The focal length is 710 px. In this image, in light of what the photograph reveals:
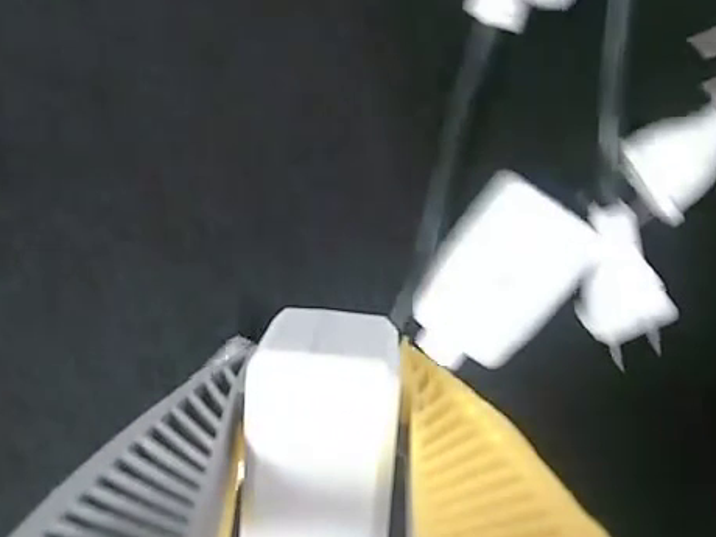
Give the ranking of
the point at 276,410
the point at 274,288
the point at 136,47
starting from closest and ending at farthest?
the point at 276,410 → the point at 136,47 → the point at 274,288

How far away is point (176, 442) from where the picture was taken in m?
0.099

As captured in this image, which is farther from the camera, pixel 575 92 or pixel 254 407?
pixel 575 92

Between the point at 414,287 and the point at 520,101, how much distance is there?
60 mm

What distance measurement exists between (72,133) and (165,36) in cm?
3.9

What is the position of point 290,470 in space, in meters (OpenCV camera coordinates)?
(-0.010, 0.031, 0.109)

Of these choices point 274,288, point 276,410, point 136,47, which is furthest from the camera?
point 274,288

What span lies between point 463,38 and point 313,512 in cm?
13.1

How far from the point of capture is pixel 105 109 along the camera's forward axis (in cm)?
19.4

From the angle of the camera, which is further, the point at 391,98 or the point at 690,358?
the point at 690,358

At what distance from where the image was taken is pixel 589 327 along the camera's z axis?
217 millimetres

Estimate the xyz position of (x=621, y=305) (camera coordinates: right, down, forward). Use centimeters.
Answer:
(7.4, 1.0, 20.3)

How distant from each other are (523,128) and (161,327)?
123 mm

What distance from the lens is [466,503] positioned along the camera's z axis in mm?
94

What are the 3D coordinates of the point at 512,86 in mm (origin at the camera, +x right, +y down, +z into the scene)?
(42, -50, 195)

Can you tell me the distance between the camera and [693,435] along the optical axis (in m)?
0.237

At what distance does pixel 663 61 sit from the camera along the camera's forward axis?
0.636 feet

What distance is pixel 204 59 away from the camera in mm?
190

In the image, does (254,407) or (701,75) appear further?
(701,75)

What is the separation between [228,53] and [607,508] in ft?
0.630

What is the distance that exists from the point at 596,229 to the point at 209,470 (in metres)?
0.133

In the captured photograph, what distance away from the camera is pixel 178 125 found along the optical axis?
0.196 meters

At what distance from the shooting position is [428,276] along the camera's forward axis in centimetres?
20.7
